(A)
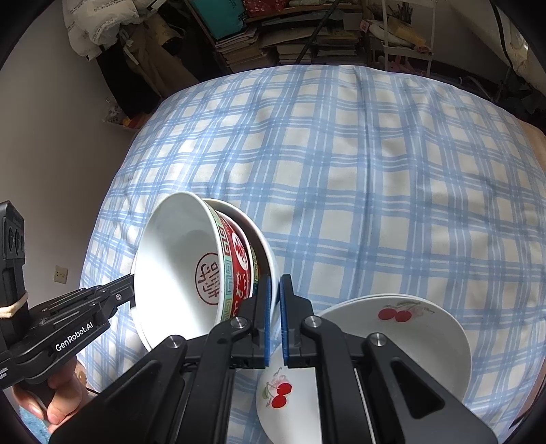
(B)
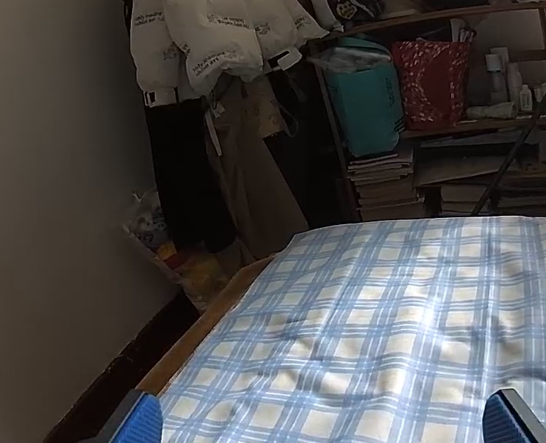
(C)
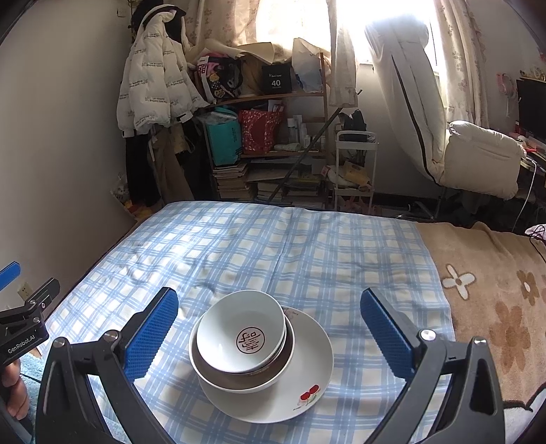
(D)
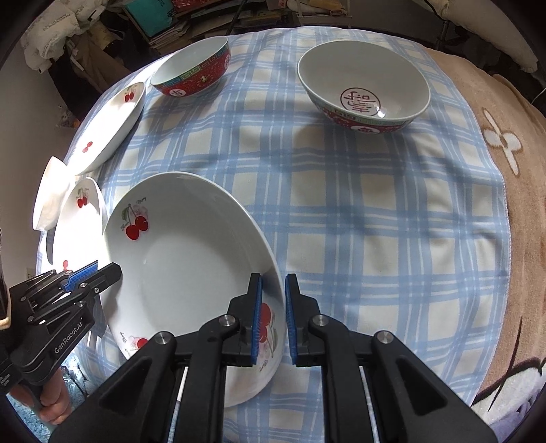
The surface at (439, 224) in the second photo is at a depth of 0.635 metres.
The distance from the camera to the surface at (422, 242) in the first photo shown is 0.158 metres.
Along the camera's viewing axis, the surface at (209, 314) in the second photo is 0.722 metres out.
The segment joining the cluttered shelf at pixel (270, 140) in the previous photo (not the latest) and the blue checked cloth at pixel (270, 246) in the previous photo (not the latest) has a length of 0.812 metres.
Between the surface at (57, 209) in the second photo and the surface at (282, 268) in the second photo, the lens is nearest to the surface at (282, 268) in the second photo.
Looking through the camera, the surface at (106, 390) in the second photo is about 1.162 metres away.
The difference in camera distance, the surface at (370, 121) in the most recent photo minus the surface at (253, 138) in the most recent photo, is -0.065 metres.
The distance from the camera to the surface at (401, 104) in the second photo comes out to 1.135 metres.
